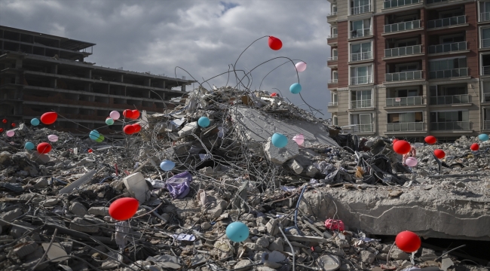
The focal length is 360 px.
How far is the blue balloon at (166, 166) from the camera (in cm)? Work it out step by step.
Edge pixels: (159, 165), (175, 165)
Physical size ≈ 24.9 cm
Size in the image = 175 - 159 = 16 px
Distance from the camera = focal length × physical size / size in the image = 360 × 24.9 / 16 = 560.2 cm
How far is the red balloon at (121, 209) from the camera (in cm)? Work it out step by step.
Edge pixels: (108, 209), (138, 209)
Physical size ≈ 27.3 cm
Size in the image = 138 - 108 = 30 px
Distance from the camera = focal length × physical size / size in the image = 360 × 27.3 / 30 = 327.6 cm
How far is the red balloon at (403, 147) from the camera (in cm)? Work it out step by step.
Edge pixels: (392, 147), (411, 147)
Physical size ≈ 26.1 cm
Size in the image = 411 - 392 = 19 px
Distance from the camera = focal length × physical size / size in the image = 360 × 26.1 / 19 = 494.5 cm
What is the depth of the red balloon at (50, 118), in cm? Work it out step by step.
Edge pixels: (40, 118), (57, 118)
Physical size ≈ 35.6 cm
Size in the image = 57 - 40 = 17 px
Distance from the camera = focal length × physical size / size in the image = 360 × 35.6 / 17 = 753.9 cm
